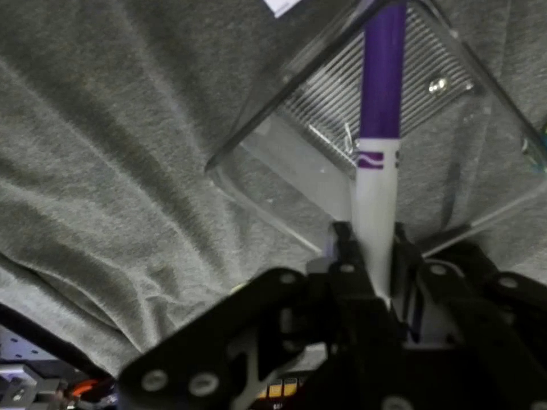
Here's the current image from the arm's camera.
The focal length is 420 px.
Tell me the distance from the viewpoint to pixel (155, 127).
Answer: It's about 250 mm away.
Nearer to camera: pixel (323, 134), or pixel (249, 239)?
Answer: It looks like pixel (323, 134) is nearer.
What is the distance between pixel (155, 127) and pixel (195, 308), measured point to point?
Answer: approx 188 mm
